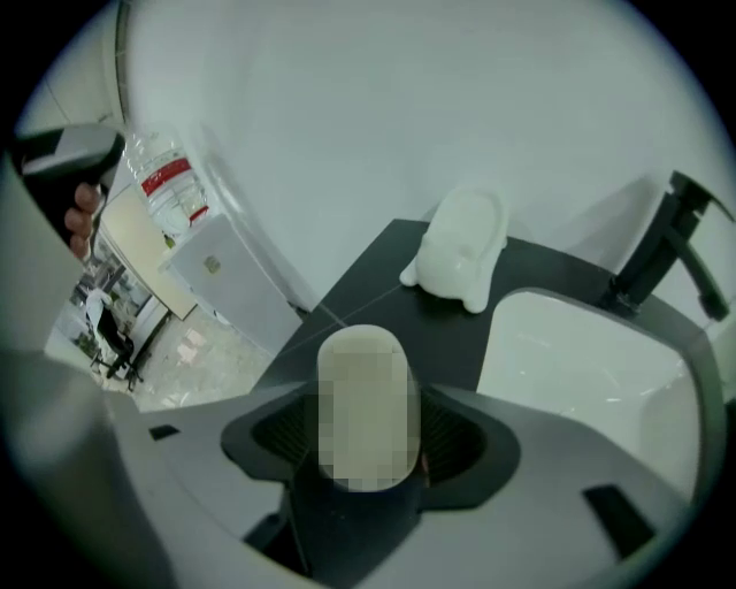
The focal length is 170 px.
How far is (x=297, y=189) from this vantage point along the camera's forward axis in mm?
355

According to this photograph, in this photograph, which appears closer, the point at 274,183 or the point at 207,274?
the point at 274,183

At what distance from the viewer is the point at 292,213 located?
1.413 ft

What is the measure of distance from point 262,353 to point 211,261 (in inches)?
38.25

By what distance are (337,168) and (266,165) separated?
9.08 inches

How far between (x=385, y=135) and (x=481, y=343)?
28.5cm

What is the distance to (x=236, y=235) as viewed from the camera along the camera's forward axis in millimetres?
564

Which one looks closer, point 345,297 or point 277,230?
point 345,297

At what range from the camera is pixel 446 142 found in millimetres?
166

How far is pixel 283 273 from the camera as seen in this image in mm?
791

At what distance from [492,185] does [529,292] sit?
143mm

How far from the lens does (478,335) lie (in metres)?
0.13

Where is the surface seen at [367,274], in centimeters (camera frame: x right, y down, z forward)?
(-0.2, -2.6, 21.2)

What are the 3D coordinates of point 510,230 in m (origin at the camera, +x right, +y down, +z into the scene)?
(0.202, -0.093, 0.201)

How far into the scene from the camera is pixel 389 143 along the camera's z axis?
202 mm

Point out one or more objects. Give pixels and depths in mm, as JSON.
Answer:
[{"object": "soap dish", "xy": [460, 264], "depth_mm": 137}, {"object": "desk", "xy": [374, 289], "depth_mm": 193}]

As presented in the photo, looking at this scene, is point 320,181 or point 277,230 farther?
point 277,230

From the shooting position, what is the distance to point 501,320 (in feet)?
0.45
